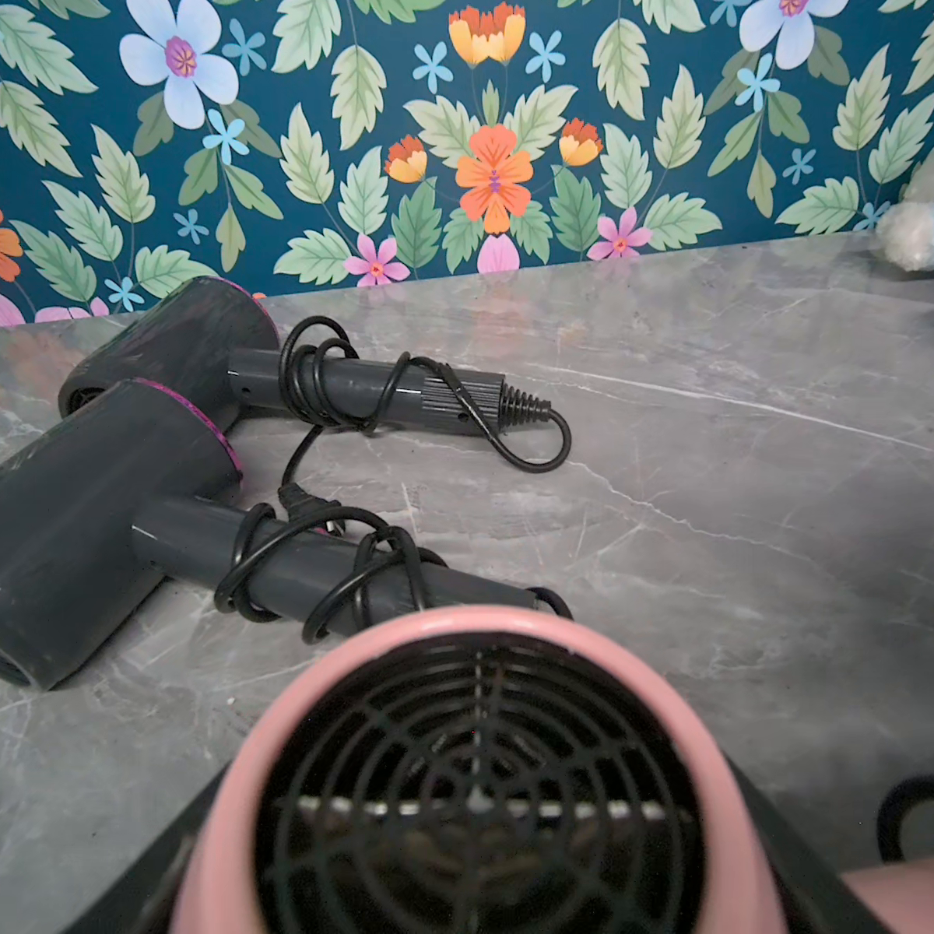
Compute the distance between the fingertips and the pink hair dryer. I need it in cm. 2.8
